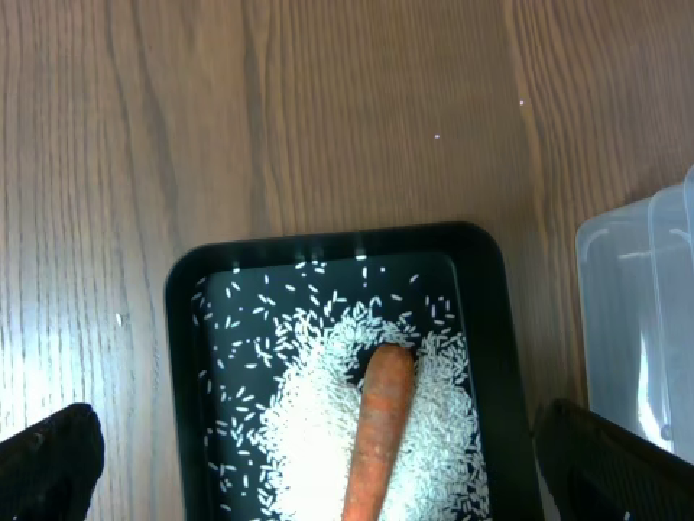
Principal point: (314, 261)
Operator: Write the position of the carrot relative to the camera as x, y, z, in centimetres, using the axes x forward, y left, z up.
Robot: (26.4, -4.2, -6.0)
